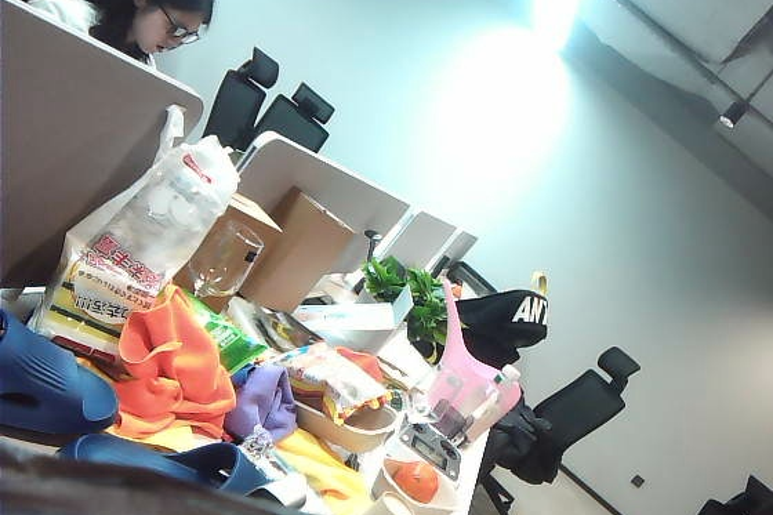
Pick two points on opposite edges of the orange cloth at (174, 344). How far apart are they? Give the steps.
True size ≈ 17.2 cm
Edge pixels: (173, 423), (175, 287)
Apparent size = sqrt((175 - 173)^2 + (423 - 287)^2) = 136 px
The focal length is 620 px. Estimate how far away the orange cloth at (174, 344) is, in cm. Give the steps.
Distance from the camera = focal length * true size / apparent size = 620 * 17.2 / 136 = 78.4 cm
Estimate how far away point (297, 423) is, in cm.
97.5
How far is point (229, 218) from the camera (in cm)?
91.9
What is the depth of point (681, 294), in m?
5.042
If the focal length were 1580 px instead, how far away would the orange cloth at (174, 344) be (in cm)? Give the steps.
Distance from the camera = focal length * true size / apparent size = 1580 * 17.2 / 136 = 199.8 cm
